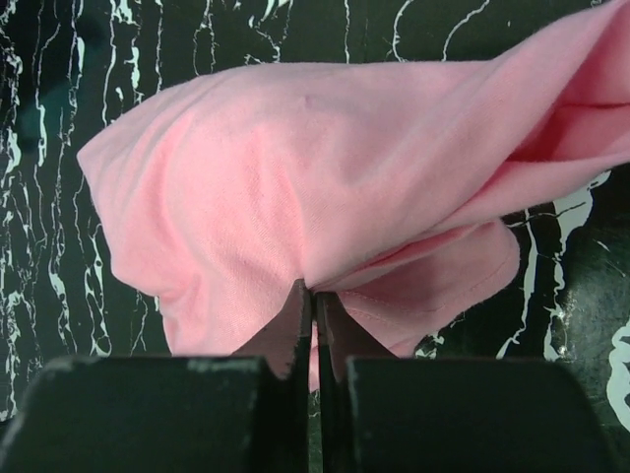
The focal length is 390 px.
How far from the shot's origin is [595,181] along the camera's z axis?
0.139m

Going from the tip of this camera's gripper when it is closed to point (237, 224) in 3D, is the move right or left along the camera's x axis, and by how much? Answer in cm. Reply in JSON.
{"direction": "left", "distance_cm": 2.9}

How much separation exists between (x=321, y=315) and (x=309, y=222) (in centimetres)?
3.6

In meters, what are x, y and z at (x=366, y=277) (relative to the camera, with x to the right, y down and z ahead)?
(0.017, 0.013, 0.138)

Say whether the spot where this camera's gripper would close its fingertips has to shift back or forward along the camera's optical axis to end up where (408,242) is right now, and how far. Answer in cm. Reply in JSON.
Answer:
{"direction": "back", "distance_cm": 1.9}

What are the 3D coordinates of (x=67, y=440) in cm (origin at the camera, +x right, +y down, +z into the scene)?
(-2.0, 1.6, 3.0)

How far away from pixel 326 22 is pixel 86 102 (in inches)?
8.35

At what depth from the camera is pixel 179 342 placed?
18.6 cm

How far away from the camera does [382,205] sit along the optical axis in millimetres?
120

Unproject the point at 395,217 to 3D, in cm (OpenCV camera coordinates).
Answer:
(2.4, -0.7, 12.1)

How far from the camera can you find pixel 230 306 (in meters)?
0.155

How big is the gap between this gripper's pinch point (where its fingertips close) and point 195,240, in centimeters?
5.6

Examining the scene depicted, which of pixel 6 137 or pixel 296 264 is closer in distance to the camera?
pixel 296 264

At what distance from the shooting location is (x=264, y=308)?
14.8cm

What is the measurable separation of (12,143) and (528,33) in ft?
1.389

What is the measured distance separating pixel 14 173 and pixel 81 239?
12.5 cm

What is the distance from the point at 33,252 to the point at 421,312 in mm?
352

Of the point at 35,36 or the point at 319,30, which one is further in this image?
the point at 35,36

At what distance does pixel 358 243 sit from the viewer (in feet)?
0.412

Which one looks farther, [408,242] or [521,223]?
[521,223]

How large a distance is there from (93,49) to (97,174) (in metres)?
0.142

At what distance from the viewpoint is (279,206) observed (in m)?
0.137

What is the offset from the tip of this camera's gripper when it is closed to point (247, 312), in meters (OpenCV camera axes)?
(-0.026, 0.009, 0.002)

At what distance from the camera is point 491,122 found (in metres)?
0.112

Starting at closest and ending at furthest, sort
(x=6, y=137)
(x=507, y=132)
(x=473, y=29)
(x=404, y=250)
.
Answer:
(x=507, y=132) → (x=404, y=250) → (x=473, y=29) → (x=6, y=137)

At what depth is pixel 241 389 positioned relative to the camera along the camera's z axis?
3.3 cm

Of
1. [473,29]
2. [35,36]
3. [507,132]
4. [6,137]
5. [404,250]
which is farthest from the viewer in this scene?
[6,137]
